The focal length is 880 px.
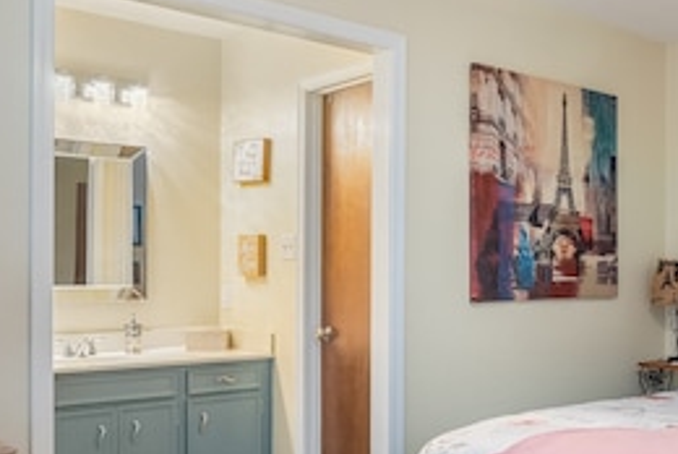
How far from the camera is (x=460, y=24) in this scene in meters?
3.87

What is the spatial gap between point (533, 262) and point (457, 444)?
1.46 meters

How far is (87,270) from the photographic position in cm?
471

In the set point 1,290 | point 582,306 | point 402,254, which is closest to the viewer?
point 1,290

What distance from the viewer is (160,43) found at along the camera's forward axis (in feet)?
16.4

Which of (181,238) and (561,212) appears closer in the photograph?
(561,212)

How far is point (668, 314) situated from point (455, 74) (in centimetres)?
192

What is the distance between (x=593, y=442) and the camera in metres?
2.57

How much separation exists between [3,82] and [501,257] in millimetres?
2107

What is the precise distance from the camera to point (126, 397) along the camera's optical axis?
13.8 feet

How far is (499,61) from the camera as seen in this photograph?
4.00 metres

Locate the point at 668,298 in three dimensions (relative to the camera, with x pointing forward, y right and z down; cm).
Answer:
(438, 172, 37)

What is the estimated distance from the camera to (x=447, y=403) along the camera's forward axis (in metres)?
3.75

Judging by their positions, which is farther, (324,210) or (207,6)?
(324,210)

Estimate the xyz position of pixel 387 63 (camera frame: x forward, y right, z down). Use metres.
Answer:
(3.65, 0.21, -0.66)

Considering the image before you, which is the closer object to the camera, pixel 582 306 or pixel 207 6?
pixel 207 6

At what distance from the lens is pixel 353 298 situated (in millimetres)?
4182

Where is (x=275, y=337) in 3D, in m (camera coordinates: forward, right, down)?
(4.63, -0.31, 0.58)

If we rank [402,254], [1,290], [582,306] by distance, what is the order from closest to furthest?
[1,290]
[402,254]
[582,306]

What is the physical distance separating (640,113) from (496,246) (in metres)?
1.35

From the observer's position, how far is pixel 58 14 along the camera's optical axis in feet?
15.5

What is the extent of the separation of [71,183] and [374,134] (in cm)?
175

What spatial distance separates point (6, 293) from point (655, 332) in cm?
329
